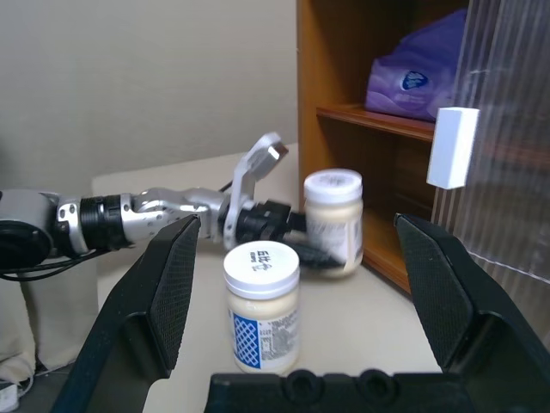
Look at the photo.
the spot at (368,115) z-depth: 356 mm.
straight-line distance the spot at (47,231) to the spot at (330,91): 346 mm.
distance from camera to the spot at (47,231): 310 mm.
the spot at (134,296) depth: 70 mm.
foreground pick, the spot at (427,116) vs the spot at (330,91): The spot at (427,116).
